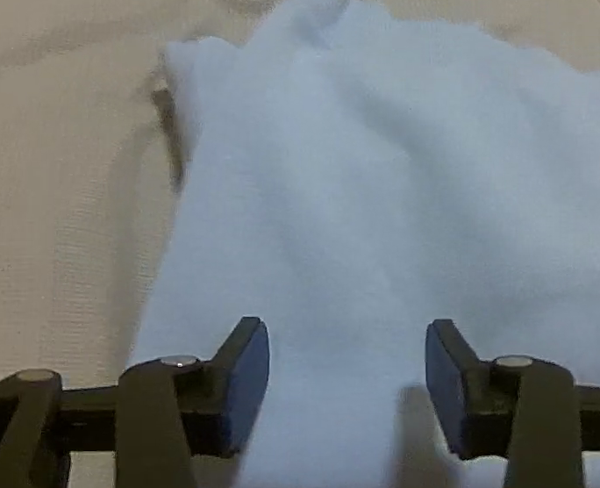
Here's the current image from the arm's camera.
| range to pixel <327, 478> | 15 cm |
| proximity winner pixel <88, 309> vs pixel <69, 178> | pixel <88, 309> |
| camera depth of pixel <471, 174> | 21 cm |
